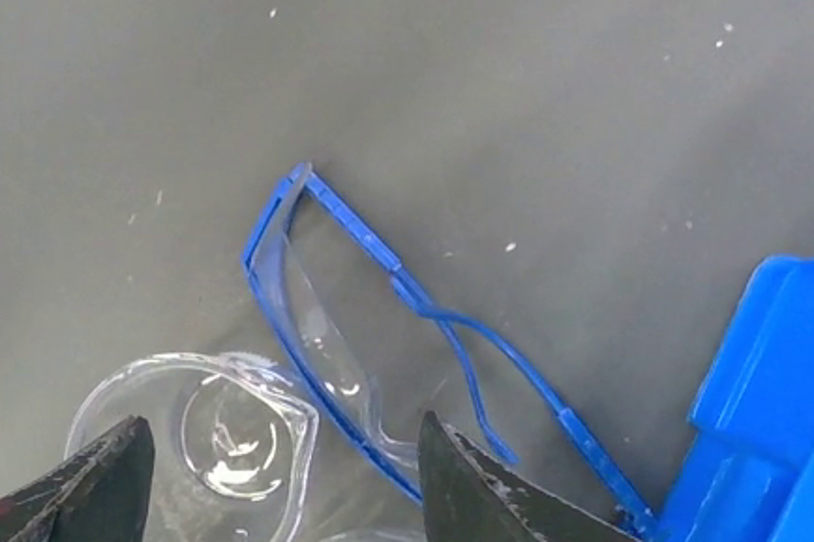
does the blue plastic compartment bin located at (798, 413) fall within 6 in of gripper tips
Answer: yes
